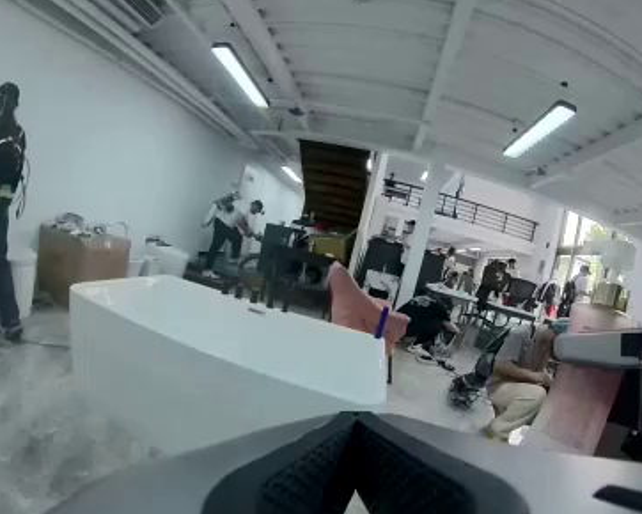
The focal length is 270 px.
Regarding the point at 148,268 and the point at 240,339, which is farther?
the point at 148,268

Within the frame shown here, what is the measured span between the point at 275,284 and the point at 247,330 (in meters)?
3.08

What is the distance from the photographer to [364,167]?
4.63m

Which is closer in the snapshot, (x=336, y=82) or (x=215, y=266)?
(x=336, y=82)

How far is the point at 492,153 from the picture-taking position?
10.902 ft

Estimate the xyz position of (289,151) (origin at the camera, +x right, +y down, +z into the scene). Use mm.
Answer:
(-662, -2184, 5417)

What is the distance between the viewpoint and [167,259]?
338.5cm

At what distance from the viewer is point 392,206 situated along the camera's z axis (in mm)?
5403

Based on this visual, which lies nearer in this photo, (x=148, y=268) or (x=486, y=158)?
(x=148, y=268)

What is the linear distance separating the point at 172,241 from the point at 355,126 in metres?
3.39

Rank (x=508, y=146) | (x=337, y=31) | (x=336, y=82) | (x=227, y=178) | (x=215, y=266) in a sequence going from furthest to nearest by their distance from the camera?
(x=227, y=178), (x=215, y=266), (x=336, y=82), (x=508, y=146), (x=337, y=31)

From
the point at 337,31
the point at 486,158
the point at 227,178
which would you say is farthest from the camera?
the point at 227,178

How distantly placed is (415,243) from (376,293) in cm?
100.7

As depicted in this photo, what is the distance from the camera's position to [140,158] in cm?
318.3

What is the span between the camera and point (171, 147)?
3.65m

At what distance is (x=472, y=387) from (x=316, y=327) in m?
1.54

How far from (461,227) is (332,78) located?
4.32 meters

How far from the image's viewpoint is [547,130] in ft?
6.15

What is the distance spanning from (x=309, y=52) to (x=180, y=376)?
3084 millimetres

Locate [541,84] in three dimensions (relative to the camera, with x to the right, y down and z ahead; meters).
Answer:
(1.921, -1.620, 1.729)

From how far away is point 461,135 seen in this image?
3.21 metres

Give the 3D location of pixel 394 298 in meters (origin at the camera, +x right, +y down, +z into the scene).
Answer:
(1.070, 0.607, 3.770)

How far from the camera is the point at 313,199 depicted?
5433 millimetres
